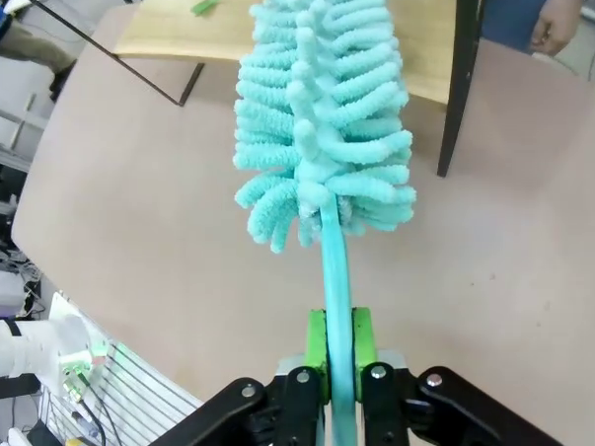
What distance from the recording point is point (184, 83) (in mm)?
517

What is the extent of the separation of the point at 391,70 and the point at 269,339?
1.134 feet

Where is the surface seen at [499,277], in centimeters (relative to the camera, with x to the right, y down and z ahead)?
(21.7, 5.7, 34.0)

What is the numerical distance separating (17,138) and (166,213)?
2.45 metres

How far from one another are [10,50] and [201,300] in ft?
7.59

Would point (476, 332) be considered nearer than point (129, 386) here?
Yes

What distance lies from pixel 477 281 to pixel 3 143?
9.637 ft

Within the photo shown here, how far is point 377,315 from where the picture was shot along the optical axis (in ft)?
1.23

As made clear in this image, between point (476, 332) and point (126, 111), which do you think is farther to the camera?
point (126, 111)

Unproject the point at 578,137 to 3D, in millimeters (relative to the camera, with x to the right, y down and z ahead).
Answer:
(338, -106, 328)

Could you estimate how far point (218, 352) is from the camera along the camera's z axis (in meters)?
0.42

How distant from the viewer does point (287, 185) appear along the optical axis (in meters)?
0.15

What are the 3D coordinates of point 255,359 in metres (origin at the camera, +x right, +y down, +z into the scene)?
(-0.051, 0.164, 0.409)

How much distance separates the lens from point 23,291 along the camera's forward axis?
1.54 metres

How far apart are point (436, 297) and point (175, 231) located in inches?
13.60

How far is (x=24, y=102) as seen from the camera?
1998 millimetres

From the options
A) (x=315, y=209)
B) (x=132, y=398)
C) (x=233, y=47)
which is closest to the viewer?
(x=315, y=209)

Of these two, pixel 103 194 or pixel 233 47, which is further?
pixel 103 194

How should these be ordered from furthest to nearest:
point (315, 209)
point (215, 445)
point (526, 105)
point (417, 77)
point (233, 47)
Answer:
point (526, 105) → point (233, 47) → point (417, 77) → point (315, 209) → point (215, 445)

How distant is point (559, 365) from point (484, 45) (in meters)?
0.40

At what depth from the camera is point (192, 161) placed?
19.13 inches

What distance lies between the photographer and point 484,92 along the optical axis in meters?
0.38

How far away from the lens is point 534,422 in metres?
0.29
